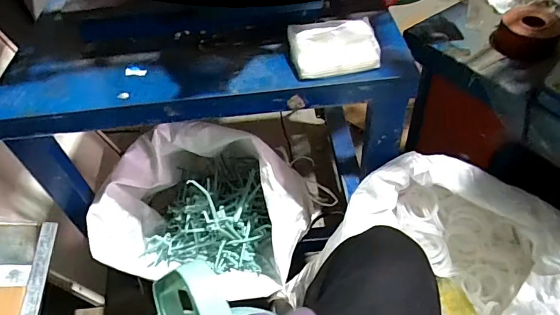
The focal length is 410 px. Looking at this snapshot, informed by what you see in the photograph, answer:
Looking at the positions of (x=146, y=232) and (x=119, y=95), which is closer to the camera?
(x=119, y=95)

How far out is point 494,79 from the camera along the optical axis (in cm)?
69.9

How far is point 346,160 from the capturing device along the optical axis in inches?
45.99

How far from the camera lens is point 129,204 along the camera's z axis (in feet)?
2.62

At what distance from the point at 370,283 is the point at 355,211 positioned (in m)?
0.26

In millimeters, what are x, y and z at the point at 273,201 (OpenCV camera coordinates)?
(-11, 77, 723)

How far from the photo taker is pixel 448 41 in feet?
2.50

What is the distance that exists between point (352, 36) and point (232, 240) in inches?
18.32

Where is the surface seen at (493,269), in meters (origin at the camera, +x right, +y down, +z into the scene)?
(0.368, 0.192, 0.703)

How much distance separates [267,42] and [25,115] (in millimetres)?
374

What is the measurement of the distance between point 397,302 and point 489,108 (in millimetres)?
476

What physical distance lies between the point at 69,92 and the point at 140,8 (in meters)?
0.19

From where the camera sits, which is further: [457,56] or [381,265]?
[457,56]

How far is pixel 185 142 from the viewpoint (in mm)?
775

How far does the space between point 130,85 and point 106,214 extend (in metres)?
0.27

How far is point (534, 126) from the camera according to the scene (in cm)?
66.3

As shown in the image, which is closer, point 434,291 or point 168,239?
point 434,291

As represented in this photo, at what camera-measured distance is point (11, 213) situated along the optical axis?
91.1cm

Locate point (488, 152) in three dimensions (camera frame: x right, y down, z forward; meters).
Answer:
(0.396, -0.010, 0.775)

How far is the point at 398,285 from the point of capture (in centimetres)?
42.7

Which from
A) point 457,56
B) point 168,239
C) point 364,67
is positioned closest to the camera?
point 364,67

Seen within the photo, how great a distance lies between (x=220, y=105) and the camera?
61.3 cm

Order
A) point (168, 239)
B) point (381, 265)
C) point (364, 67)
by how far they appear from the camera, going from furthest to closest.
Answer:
1. point (168, 239)
2. point (364, 67)
3. point (381, 265)
